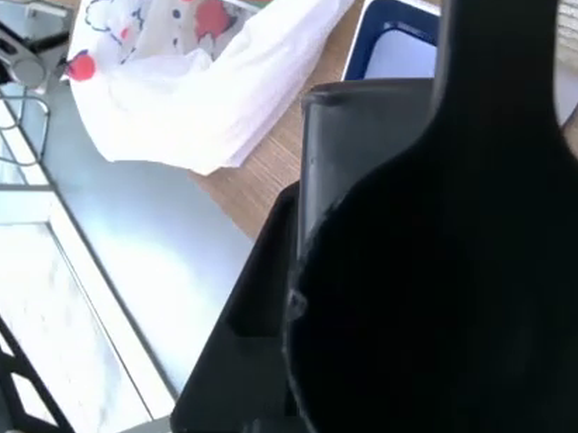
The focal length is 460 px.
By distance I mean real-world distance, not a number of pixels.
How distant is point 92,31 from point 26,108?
3.17 m

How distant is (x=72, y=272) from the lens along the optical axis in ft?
8.09

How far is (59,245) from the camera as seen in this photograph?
265.2 centimetres

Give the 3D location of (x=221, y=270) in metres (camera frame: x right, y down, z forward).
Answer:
(-0.229, 0.189, 1.651)

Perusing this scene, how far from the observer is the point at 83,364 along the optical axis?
2210 millimetres

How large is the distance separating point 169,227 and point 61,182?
3.911 ft

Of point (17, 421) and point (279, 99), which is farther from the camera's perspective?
point (17, 421)

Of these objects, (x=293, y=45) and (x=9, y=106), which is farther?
(x=9, y=106)

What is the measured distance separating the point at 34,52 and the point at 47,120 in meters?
1.30

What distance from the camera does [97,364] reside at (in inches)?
84.65

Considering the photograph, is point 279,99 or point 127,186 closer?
point 279,99

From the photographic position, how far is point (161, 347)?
1.93 meters

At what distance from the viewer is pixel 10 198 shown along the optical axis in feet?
8.77

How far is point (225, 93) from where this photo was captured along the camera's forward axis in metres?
0.30

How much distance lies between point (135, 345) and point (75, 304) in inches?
18.84

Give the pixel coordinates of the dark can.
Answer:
(471, 305)

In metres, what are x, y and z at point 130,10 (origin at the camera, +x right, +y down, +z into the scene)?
(-0.123, -0.163, 0.378)

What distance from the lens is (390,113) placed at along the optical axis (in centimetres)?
7.8

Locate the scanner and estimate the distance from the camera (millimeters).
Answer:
[390, 52], 193 millimeters
